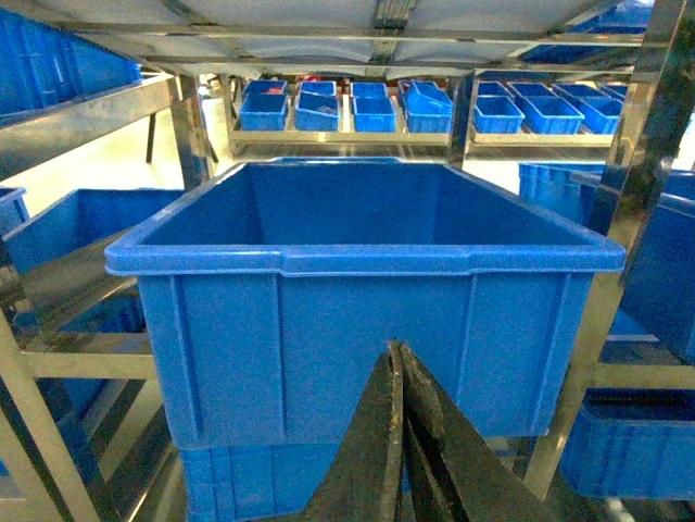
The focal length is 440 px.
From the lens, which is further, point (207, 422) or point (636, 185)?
point (636, 185)

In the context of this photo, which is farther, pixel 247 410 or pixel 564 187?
pixel 564 187

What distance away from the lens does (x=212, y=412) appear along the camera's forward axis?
0.34m

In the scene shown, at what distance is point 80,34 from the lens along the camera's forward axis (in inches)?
23.46

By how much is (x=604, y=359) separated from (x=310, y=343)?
0.37 meters

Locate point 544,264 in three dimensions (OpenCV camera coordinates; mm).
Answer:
(125, -4, 292)

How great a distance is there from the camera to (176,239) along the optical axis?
1.201ft

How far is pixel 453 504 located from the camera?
61mm

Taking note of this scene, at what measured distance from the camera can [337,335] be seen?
1.022ft

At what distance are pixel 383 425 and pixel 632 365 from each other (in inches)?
20.70

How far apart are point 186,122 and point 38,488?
781mm

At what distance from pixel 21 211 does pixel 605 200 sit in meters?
1.42

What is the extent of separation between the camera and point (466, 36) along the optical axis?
21.93 inches

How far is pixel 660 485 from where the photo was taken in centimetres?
78.4

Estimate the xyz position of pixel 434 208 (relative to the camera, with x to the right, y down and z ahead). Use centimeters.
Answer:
(13.4, -10.7, 75.1)

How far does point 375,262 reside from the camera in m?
0.28

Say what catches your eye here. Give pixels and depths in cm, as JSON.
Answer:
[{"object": "blue container", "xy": [358, 258], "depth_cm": 27.9}]

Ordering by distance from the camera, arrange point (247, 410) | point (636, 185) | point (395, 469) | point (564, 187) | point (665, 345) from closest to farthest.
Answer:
1. point (395, 469)
2. point (247, 410)
3. point (636, 185)
4. point (665, 345)
5. point (564, 187)
